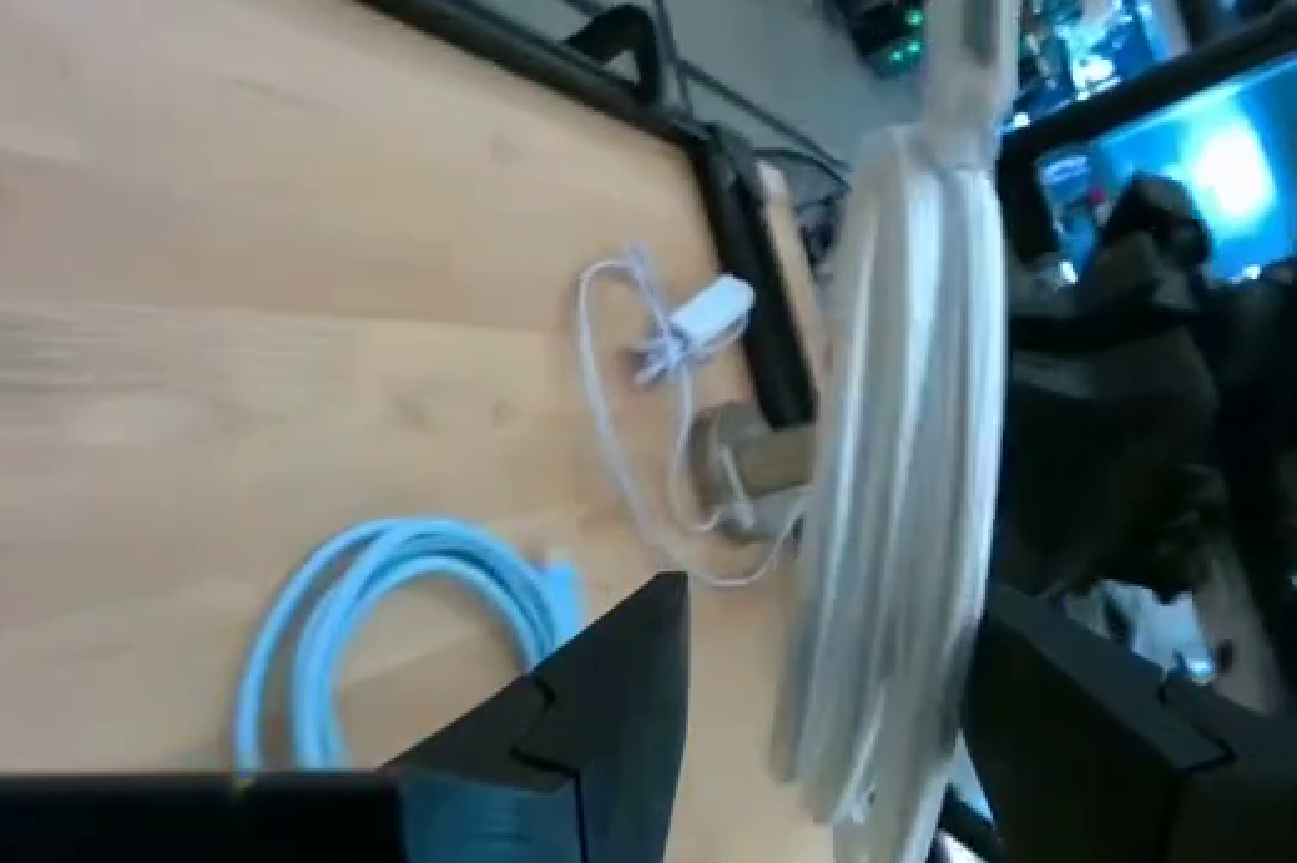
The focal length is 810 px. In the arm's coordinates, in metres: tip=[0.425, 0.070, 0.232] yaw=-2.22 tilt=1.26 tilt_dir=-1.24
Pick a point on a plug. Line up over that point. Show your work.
Plug: at (664, 352)
Going straight down, the gripper lands at: (19, 769)
Offset right in the image ≈ 0.211 m
Offset up in the image ≈ 0.276 m
Image right, in the arm's axes = (cos(yaw), sin(yaw)) = (cos(-2.22), sin(-2.22)) = (-0.605, -0.797)
Image up, in the arm's axes = (-sin(yaw), cos(yaw)) = (0.797, -0.605)
Move = offset right * image right + offset up * image up = 0.211 * (-0.605, -0.797) + 0.276 * (0.797, -0.605) = (0.092, -0.335) m
Target = tip + move = (0.425, 0.070) + (0.092, -0.335) = (0.517, -0.265) m
Length of the move = sqrt(0.092^2 + (-0.335)^2) = 0.347 m
Lined up to begin with (within 0.02 m)? 0.347 >= 0.02, so no
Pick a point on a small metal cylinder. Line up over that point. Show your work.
Small metal cylinder: at (756, 455)
Going straight down, the gripper lands at: (19, 769)
Offset right in the image ≈ 0.298 m
Offset up in the image ≈ 0.245 m
Image right, in the arm's axes = (cos(yaw), sin(yaw)) = (cos(-2.22), sin(-2.22)) = (-0.605, -0.797)
Image up, in the arm's axes = (-sin(yaw), cos(yaw)) = (0.797, -0.605)
Move = offset right * image right + offset up * image up = 0.298 * (-0.605, -0.797) + 0.245 * (0.797, -0.605) = (0.015, -0.386) m
Target = tip + move = (0.425, 0.070) + (0.015, -0.386) = (0.440, -0.316) m
Length of the move = sqrt(0.015^2 + (-0.386)^2) = 0.386 m
Lined up to begin with (within 0.02 m)? 0.386 >= 0.02, so no
